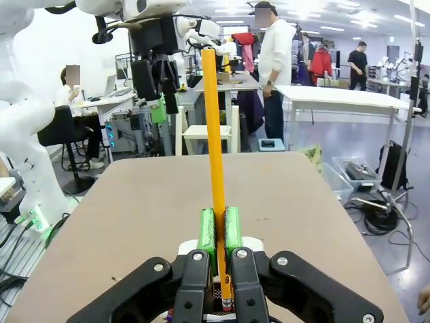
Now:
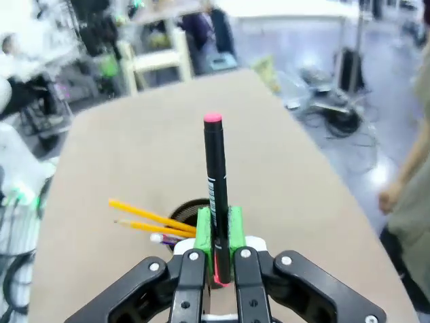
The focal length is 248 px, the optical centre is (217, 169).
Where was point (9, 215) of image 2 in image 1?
[18, 234]
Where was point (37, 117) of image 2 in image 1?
[78, 155]
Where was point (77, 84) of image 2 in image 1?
[124, 136]
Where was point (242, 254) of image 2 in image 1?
on the gripper
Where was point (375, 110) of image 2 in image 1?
[414, 208]
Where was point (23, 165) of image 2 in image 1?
[46, 191]
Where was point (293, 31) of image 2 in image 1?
[342, 123]
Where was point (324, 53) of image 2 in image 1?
[369, 147]
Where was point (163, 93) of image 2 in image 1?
[207, 159]
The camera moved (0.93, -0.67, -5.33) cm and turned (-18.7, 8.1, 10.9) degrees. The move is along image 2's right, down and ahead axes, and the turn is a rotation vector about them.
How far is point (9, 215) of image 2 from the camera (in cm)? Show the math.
Same point in image 1: (18, 234)
Lens distortion: too large to triangulate
Depth by eye ≈ 57.6 cm
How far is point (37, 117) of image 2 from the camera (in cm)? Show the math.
Same point in image 1: (78, 155)
Lens distortion: too large to triangulate
Depth by eye ≈ 221.7 cm
